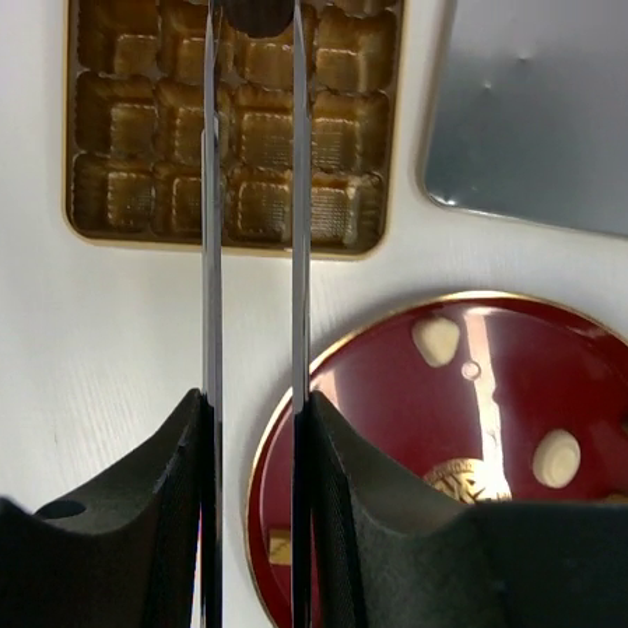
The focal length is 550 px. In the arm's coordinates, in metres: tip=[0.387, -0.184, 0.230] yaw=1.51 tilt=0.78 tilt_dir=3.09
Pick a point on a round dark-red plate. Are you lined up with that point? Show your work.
Round dark-red plate: pixel (536, 369)
Where the gripper would land if lowered straight down: (261, 334)
Error right in the image: about 0.184 m
Error up in the image: about -0.023 m
Image right, in the arm's axes = (cos(yaw), sin(yaw)) = (cos(1.51), sin(1.51)) = (0.061, 0.998)
Image up, in the arm's axes = (-sin(yaw), cos(yaw)) = (-0.998, 0.061)
Move = error right * image right + error up * image up = 0.184 * (0.061, 0.998) + (-0.023) * (-0.998, 0.061) = (0.034, 0.182) m
New position = tip + move = (0.387, -0.184) + (0.034, 0.182) = (0.421, -0.002) m
Length of the move = sqrt(0.034^2 + 0.182^2) = 0.185 m
Lined up (within 0.02 m)? 0.185 >= 0.02, so no
